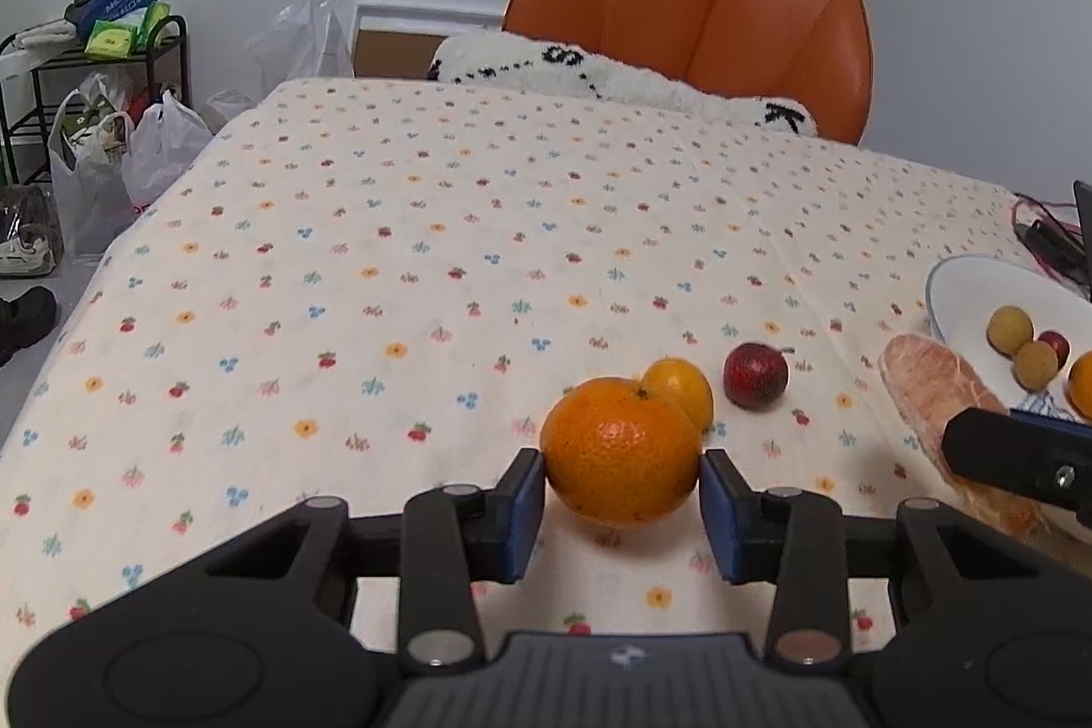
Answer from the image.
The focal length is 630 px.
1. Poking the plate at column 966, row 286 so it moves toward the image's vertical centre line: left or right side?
Right.
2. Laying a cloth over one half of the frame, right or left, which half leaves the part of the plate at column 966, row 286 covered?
Right.
